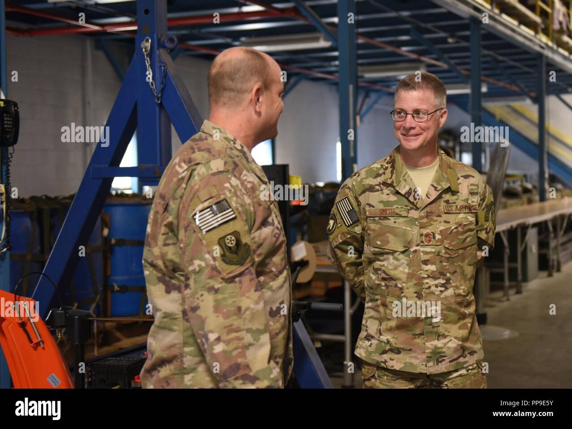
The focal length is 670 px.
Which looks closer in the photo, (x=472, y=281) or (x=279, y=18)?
(x=472, y=281)

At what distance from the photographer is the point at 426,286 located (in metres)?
2.43

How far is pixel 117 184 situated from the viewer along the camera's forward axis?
1300cm

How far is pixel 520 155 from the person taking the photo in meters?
25.2

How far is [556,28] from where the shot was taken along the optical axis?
43.4ft

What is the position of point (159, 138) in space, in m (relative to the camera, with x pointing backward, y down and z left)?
(-3.06, -0.35, 0.58)

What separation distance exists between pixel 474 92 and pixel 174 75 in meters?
7.57

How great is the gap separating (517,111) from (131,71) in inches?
917

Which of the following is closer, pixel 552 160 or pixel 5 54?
pixel 5 54

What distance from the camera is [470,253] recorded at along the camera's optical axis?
8.25 feet

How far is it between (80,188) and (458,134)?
2360 centimetres

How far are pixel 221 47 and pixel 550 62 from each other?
758cm

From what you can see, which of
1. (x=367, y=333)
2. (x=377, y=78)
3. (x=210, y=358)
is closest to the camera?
(x=210, y=358)

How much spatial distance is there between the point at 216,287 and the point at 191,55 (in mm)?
13926

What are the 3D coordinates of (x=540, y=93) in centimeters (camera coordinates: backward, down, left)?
(-1357, -245, -514)

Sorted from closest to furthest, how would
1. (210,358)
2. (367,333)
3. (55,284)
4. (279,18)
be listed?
(210,358) → (367,333) → (55,284) → (279,18)

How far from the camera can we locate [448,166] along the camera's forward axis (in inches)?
99.8

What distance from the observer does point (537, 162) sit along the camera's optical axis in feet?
80.4

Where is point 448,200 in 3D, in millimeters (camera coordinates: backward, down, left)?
(-2482, -51, -598)

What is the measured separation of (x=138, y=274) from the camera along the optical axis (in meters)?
6.73

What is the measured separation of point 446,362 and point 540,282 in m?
8.58

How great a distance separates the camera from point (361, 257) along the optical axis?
108 inches

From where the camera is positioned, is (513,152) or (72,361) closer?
(72,361)
